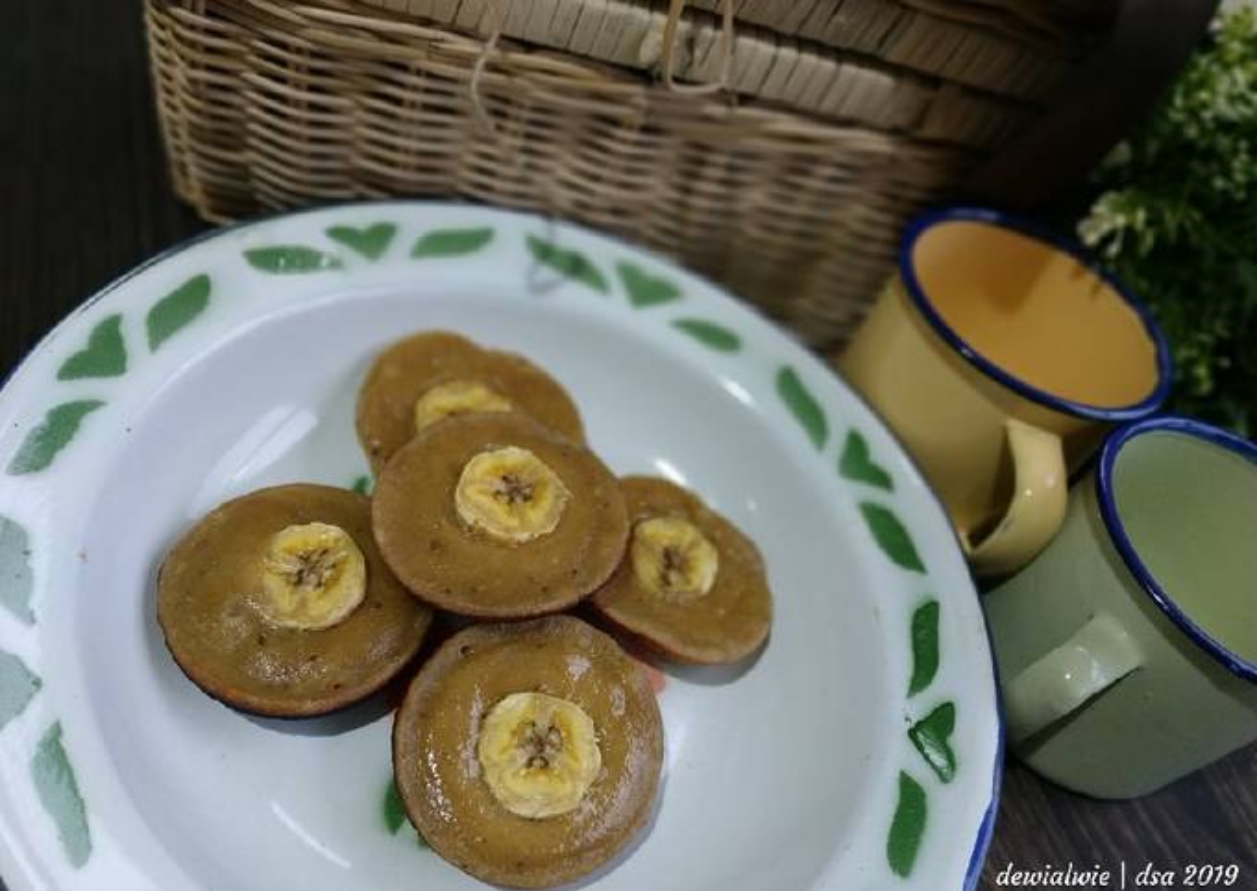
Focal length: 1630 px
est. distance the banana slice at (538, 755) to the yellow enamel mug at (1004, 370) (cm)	17.1
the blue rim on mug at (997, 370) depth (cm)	43.9
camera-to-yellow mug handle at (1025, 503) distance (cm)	42.5
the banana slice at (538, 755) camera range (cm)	38.7
